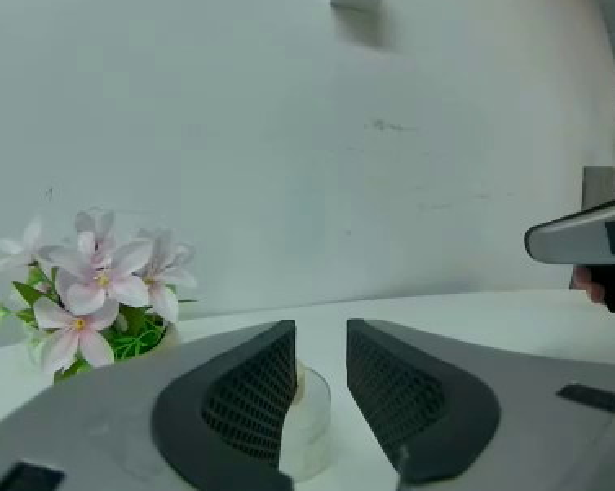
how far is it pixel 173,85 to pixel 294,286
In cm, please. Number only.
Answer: 36.2
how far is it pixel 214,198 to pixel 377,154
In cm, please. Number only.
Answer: 27.2
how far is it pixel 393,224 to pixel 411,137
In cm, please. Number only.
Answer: 16.1
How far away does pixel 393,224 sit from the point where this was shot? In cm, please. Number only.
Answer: 42.3
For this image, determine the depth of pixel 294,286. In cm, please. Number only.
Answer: 40.6
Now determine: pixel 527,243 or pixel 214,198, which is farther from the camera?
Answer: pixel 214,198
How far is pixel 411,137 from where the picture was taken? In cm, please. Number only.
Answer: 39.1
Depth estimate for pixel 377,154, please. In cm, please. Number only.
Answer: 38.3
